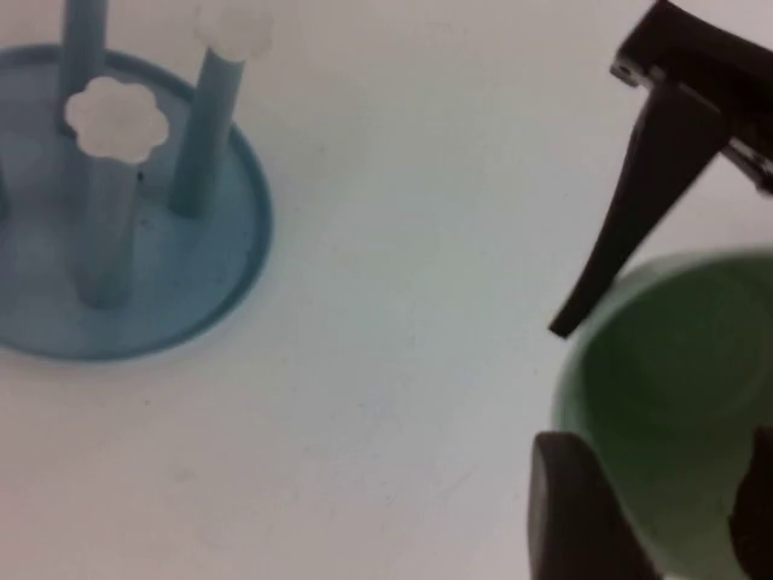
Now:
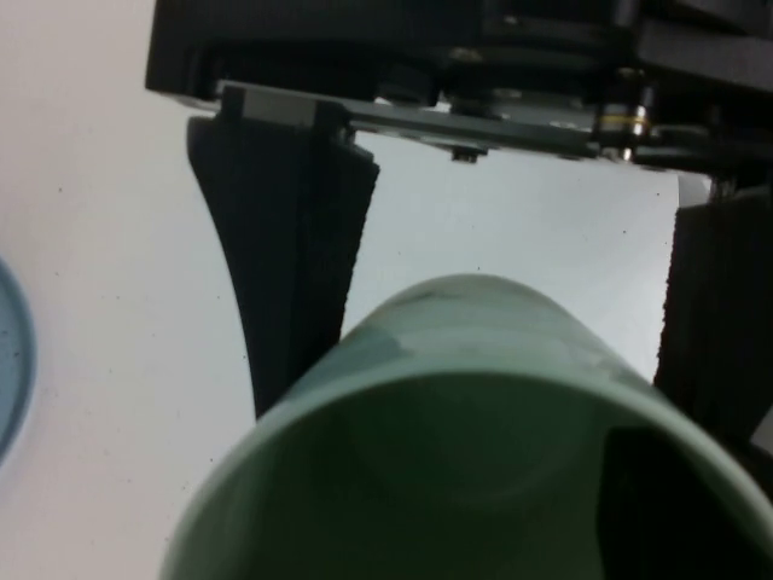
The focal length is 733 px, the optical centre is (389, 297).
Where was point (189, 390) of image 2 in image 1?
[342, 351]
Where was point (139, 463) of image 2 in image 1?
[285, 391]
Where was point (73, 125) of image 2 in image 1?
[326, 108]
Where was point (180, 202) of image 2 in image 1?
[386, 201]
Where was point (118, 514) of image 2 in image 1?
[255, 424]
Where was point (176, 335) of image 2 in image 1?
[347, 303]
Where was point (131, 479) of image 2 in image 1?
[274, 400]
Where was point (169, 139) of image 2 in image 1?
[394, 150]
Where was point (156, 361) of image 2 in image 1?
[324, 316]
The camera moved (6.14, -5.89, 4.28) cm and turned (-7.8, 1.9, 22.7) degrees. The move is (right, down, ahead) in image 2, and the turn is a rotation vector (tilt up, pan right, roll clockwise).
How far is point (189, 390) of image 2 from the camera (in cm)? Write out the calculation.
In image 1: (342, 351)
Lens distortion: small
With the camera's turn undone = (342, 351) rotated by (7.8, -1.9, -22.7) degrees = (323, 272)
Parallax in x = 323 − 189 = 134 px
Pixels from centre = 323 − 389 = -66 px
Depth = (focal length × move right − pixels from centre × move ahead) ÷ parallax = (733 × 6.14 − (-66) × 4.28) ÷ 134 = (4500.62 − (-282.48)) ÷ 134 = 4783.1 ÷ 134 = 35.7 cm
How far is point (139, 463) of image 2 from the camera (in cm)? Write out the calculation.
In image 1: (285, 391)
Lens distortion: small
With the camera's turn undone = (285, 391) rotated by (7.8, -1.9, -22.7) degrees = (287, 331)
Parallax in x = 287 − 139 = 148 px
Pixels from centre = 287 − 389 = -102 px
Depth = (focal length × move right − pixels from centre × move ahead) ÷ parallax = (733 × 6.14 − (-102) × 4.28) ÷ 148 = (4500.62 − (-436.56)) ÷ 148 = 4937.18 ÷ 148 = 33.4 cm
